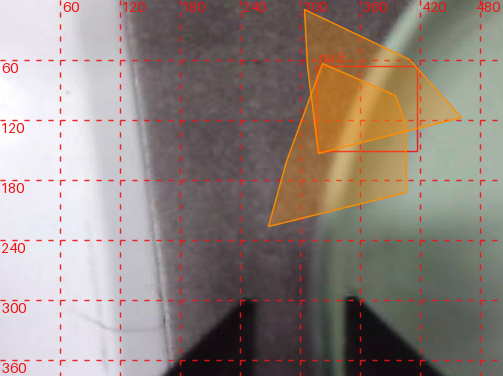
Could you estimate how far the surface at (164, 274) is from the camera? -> Around 7.0 inches.
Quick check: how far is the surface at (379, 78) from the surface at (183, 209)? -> Around 2.8 inches.
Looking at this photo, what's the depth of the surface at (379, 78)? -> Around 6.8 inches.
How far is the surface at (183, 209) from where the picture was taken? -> Around 7.0 inches.
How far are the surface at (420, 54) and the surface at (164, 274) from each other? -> Around 3.9 inches.
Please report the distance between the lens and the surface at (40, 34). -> Around 6.8 inches.
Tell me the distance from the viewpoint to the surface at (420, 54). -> Around 6.9 inches.
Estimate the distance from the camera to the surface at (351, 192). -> Around 6.5 inches.
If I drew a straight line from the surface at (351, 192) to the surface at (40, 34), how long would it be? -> Around 3.9 inches.
